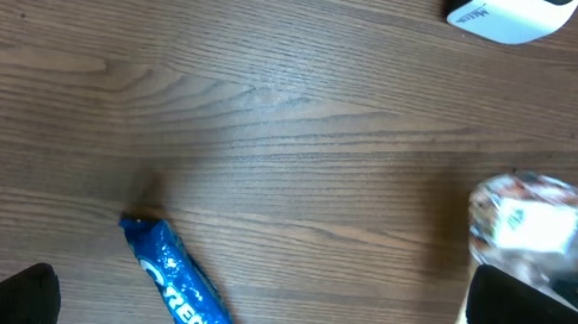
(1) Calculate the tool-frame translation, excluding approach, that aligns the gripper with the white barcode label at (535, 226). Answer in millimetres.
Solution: Right by 223 mm, down by 119 mm.
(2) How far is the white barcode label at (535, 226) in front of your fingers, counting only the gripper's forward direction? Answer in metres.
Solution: 0.179 m.
